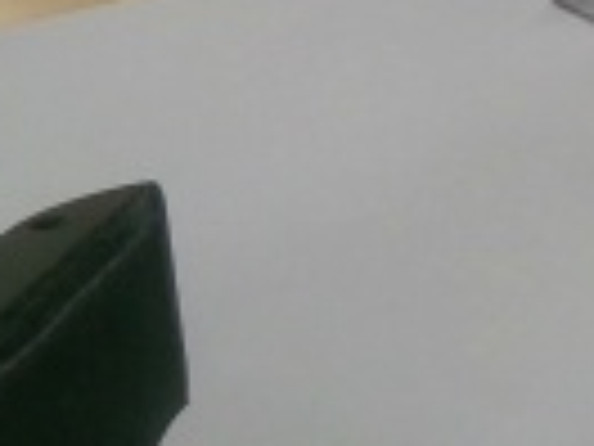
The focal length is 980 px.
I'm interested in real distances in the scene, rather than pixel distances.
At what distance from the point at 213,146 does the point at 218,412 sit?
0.404ft

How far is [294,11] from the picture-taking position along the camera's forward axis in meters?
0.44

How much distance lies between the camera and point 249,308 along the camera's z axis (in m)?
0.28

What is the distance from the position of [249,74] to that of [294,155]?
0.203 feet

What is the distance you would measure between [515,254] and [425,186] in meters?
0.04

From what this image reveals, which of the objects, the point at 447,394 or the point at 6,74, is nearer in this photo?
the point at 447,394

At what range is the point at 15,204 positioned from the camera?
0.33 m

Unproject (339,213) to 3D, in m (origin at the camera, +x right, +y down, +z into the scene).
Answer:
(0.014, -0.003, 0.312)

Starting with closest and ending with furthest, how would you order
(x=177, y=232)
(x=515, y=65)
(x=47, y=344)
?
(x=47, y=344) < (x=177, y=232) < (x=515, y=65)

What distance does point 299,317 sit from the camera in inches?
10.77

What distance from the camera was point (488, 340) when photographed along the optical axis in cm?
26.0

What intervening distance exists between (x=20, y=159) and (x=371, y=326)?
142 millimetres

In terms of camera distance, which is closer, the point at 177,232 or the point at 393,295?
the point at 393,295

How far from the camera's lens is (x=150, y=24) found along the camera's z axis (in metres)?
0.43

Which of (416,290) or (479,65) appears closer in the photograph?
(416,290)

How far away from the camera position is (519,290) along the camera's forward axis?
0.899ft

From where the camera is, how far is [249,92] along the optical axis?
0.38 m

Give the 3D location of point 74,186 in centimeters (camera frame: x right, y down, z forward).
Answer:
(-6.7, -1.2, 33.3)

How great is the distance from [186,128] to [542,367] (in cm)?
16.4

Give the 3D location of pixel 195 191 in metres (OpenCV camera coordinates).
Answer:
(-0.030, -0.010, 0.327)

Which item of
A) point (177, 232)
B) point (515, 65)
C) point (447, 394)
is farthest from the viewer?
point (515, 65)

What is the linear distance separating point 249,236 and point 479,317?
7.7cm

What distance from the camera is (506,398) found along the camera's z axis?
0.24 meters
